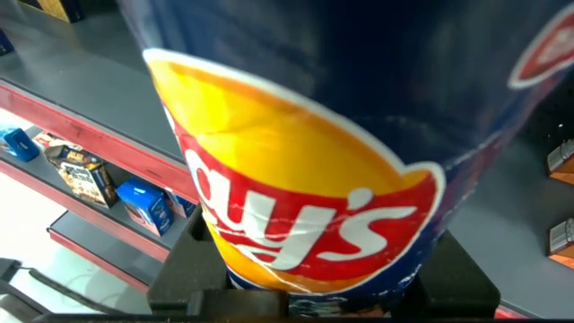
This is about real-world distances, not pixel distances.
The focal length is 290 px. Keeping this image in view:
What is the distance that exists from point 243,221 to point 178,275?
0.112 ft

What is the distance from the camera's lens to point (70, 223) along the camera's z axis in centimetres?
112.1

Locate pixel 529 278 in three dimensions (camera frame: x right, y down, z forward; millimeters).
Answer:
(254, 123, 302)

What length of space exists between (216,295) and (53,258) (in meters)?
1.41

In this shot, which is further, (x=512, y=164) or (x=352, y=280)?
(x=512, y=164)

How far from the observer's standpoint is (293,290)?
0.07 meters

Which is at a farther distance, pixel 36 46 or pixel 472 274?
pixel 36 46

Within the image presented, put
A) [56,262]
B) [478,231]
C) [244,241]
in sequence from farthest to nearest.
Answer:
[56,262] > [478,231] > [244,241]

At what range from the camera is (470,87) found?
0.04m

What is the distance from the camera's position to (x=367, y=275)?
67mm

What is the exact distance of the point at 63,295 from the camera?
105.5cm

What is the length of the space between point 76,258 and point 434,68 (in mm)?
1412

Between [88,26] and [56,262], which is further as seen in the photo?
[56,262]

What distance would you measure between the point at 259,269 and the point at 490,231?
1.170 ft

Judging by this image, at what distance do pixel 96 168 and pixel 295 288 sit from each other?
734mm

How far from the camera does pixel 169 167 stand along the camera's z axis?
1.217 feet

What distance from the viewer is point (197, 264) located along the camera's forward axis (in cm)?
8.1

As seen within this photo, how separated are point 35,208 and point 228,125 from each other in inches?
61.96

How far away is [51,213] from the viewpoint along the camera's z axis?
1.20 metres

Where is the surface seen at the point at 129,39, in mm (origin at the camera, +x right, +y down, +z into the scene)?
(-270, -208, 502)

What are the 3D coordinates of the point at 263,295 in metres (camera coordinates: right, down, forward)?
(-0.005, 0.032, 0.070)

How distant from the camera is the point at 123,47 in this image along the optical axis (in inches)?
19.36

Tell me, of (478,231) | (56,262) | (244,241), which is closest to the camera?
(244,241)
